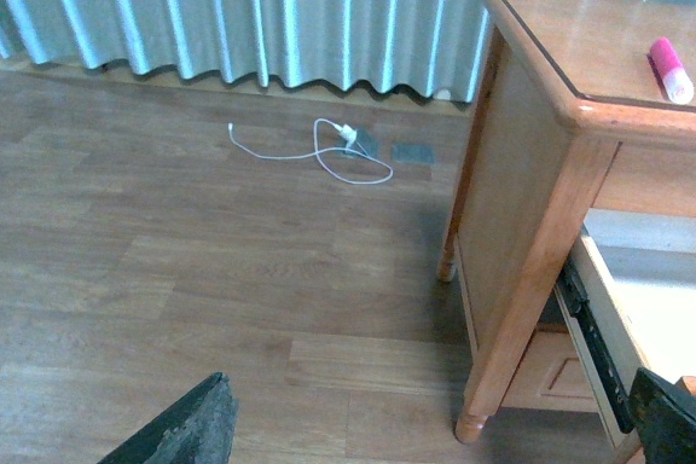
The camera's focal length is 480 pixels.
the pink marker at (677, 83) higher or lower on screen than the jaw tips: higher
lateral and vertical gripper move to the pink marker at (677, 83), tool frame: 20.3 cm to the right; 2.8 cm up
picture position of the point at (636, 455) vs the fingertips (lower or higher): lower
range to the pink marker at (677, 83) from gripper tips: 35.7 cm
